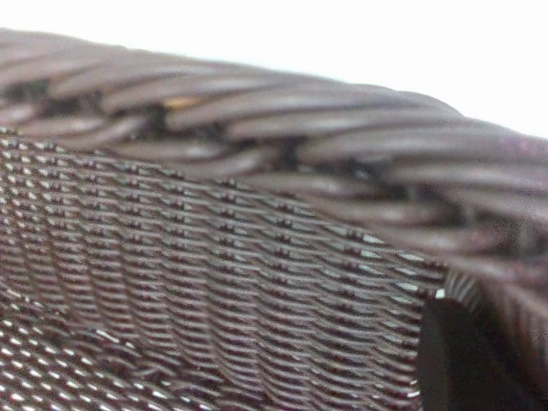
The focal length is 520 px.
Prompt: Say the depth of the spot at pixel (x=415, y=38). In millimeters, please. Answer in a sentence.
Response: Looking through the camera, the spot at pixel (x=415, y=38) is about 196 millimeters away.

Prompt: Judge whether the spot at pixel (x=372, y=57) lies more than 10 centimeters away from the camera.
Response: Yes

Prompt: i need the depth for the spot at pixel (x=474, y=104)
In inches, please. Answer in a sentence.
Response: From where the picture was taken, the spot at pixel (x=474, y=104) is about 7.5 inches away.

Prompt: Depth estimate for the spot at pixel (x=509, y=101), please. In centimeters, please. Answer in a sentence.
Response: Looking through the camera, the spot at pixel (x=509, y=101) is about 18.5 centimeters away.

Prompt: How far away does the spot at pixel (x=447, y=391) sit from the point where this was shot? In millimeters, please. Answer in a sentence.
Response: From the lens, the spot at pixel (x=447, y=391) is about 90 millimeters away.

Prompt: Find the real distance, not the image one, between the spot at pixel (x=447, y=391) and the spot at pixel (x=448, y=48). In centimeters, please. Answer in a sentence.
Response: The spot at pixel (x=447, y=391) and the spot at pixel (x=448, y=48) are 14.0 centimeters apart.

